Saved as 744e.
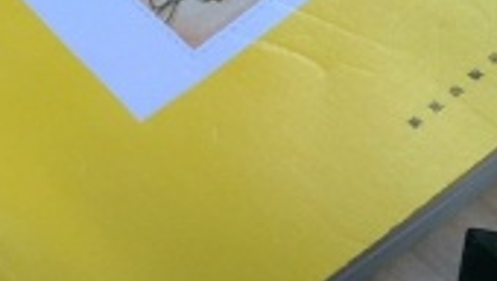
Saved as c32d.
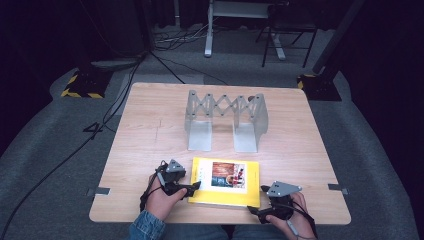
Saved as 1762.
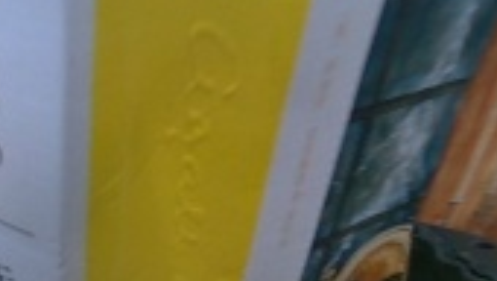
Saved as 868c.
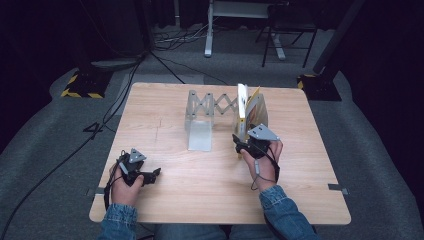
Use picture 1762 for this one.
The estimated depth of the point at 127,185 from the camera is 0.053 meters.
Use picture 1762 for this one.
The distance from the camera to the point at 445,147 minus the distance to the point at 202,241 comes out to 0.054 meters.
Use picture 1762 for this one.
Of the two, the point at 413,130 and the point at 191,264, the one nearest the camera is the point at 191,264.
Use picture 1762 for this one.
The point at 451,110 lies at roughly 0.114 meters from the camera.
